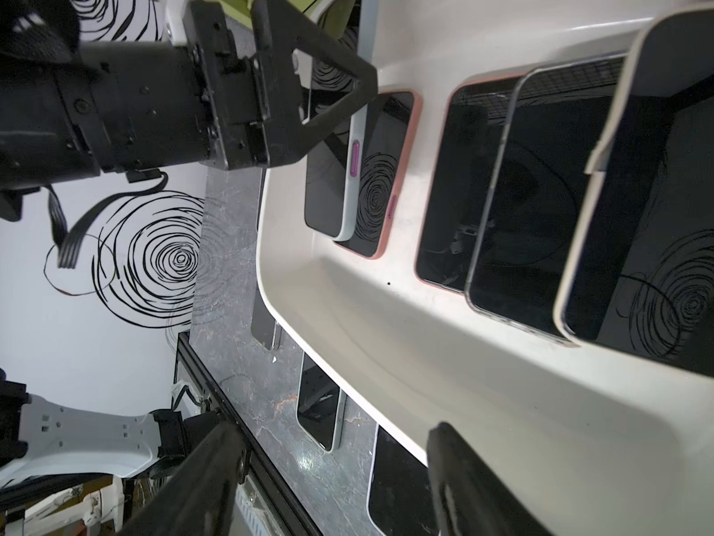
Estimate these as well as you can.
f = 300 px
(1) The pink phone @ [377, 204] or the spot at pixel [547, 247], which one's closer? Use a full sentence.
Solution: Between the spot at pixel [547, 247] and the pink phone @ [377, 204], the one that comes first in depth is the spot at pixel [547, 247].
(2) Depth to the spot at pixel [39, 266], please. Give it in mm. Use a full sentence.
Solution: Looking through the camera, the spot at pixel [39, 266] is about 532mm away.
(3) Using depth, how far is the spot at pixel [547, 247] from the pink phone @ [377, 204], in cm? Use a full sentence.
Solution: From the spot at pixel [547, 247] to the pink phone @ [377, 204] it is 14cm.
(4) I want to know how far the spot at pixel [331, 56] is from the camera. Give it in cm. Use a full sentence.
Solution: In camera coordinates, the spot at pixel [331, 56] has a depth of 16cm.
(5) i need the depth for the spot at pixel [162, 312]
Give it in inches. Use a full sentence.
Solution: The range from the camera to the spot at pixel [162, 312] is 28in.
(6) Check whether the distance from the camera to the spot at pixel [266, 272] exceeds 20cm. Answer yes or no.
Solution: Yes.
